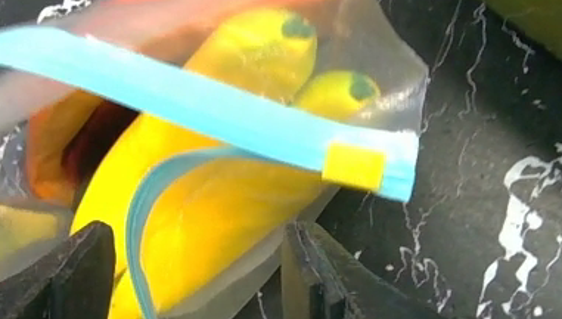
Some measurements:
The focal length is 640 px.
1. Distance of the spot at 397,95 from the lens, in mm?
Its depth is about 180 mm.
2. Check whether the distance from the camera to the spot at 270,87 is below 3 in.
no
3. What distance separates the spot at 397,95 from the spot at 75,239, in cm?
9.7 cm or so.
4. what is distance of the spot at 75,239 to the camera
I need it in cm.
Looks like 12.6 cm.
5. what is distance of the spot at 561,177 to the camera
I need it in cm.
About 32.2 cm.
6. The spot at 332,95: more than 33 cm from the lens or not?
no
